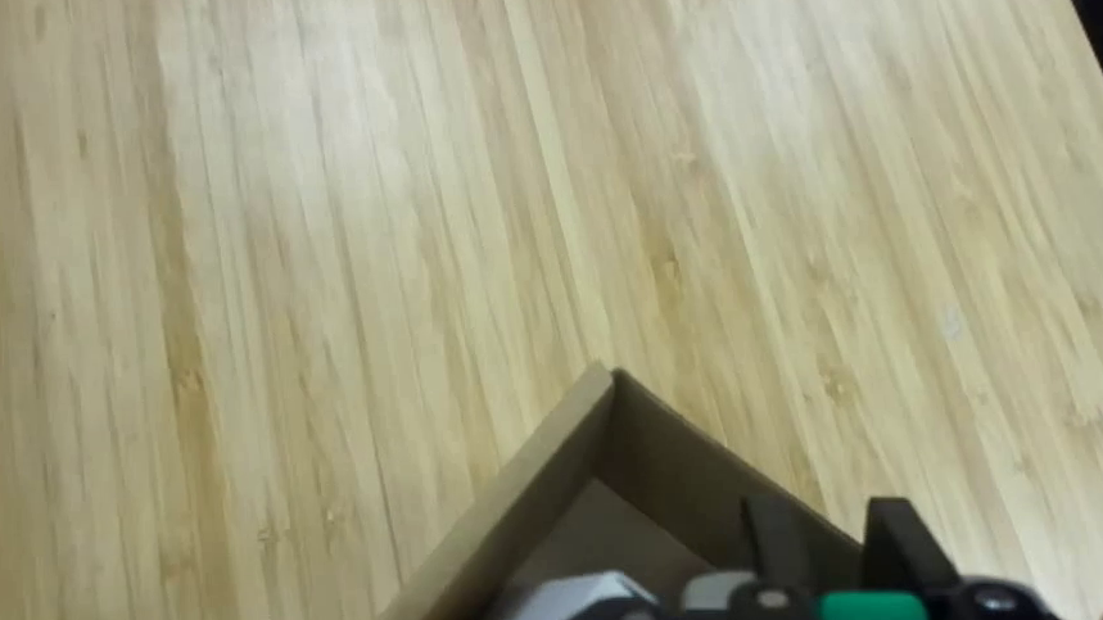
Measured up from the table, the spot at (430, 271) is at 0.0 centimetres.
